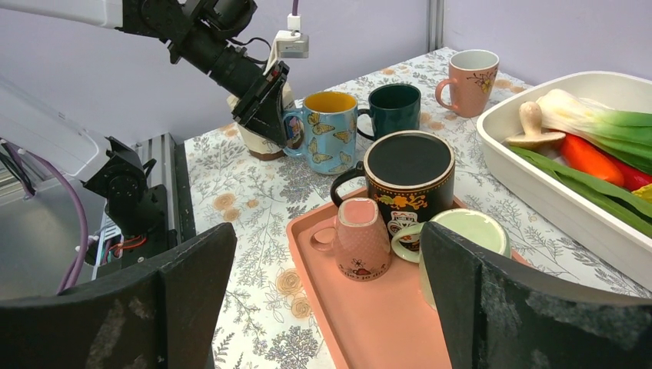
When you look at this photo, can you tell me which of the two, the spot at column 502, row 127 or the spot at column 558, row 262, is positioned farther away from the camera that took it?
the spot at column 502, row 127

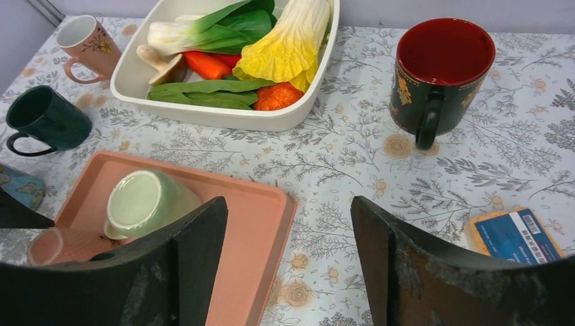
When you look at this photo, can you tell me which of the two, the spot at column 559, row 210 or the spot at column 177, row 47, is positioned farther away from the camera that took it?
the spot at column 177, row 47

